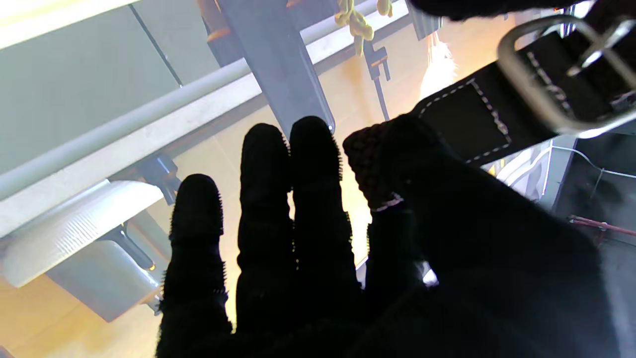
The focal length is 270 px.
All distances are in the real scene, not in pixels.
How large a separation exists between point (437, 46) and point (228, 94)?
0.43m

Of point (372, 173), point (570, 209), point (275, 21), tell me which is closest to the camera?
point (372, 173)

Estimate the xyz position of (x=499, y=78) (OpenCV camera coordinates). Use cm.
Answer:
(7.7, -4.3, 11.5)

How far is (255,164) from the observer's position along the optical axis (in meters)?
0.11

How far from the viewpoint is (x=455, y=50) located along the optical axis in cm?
57.4

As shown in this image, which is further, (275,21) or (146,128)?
(275,21)

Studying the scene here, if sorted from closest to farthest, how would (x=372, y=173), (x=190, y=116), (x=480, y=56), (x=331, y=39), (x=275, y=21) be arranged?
(x=372, y=173) < (x=190, y=116) < (x=275, y=21) < (x=331, y=39) < (x=480, y=56)

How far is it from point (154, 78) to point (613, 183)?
3.88 m

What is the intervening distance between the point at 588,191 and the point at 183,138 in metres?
3.77

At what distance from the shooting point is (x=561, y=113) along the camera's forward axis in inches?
4.15

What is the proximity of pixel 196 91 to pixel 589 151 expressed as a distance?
12.665ft

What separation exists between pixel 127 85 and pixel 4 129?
0.10 meters

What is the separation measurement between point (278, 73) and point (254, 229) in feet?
0.99

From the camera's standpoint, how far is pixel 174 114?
0.30 meters

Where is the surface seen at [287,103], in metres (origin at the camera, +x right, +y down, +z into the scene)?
(-0.041, -0.104, 0.371)

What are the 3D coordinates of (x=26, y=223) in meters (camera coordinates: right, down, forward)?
(-0.272, 0.041, 0.248)

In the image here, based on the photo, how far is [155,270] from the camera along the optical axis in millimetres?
317

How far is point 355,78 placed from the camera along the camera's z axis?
0.43 metres

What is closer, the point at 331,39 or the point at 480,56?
the point at 331,39

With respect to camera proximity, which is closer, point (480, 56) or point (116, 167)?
point (116, 167)

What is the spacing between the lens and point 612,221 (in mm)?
2570

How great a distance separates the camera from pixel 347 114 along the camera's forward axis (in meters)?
0.43

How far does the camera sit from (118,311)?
30.3cm
